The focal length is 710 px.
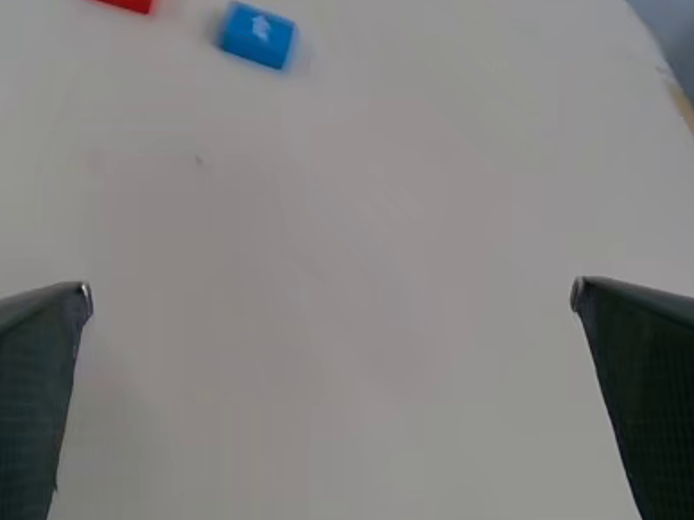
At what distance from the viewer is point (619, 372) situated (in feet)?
0.309

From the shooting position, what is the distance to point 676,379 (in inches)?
3.15

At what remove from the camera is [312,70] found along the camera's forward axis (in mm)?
353

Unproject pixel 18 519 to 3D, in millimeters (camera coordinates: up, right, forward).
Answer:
(-28, -36, 74)

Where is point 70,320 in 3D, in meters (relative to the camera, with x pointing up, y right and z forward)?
(-0.008, -0.037, 0.093)

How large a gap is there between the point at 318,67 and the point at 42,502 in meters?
0.302

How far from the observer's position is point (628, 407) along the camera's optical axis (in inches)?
3.60

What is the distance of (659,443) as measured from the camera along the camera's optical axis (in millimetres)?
84

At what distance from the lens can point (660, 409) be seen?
0.083m

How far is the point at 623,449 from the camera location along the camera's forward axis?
9.4cm

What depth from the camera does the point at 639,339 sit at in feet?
0.289

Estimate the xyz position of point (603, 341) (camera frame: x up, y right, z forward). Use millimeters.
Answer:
(-11, 35, 98)

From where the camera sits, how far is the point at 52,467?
0.286 feet
